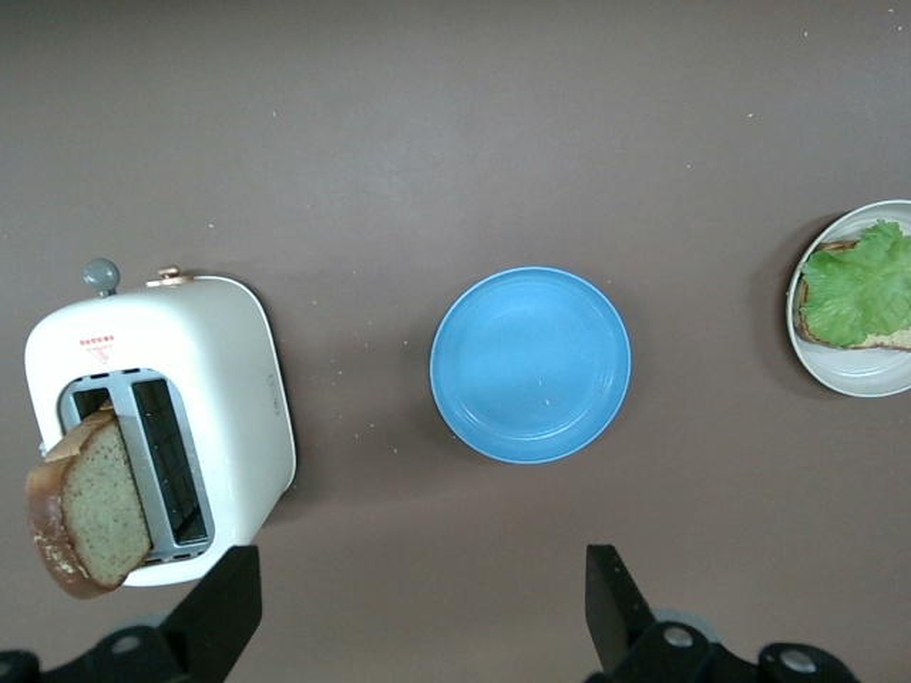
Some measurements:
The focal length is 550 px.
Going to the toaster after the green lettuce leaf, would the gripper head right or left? left
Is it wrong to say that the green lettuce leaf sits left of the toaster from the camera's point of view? yes
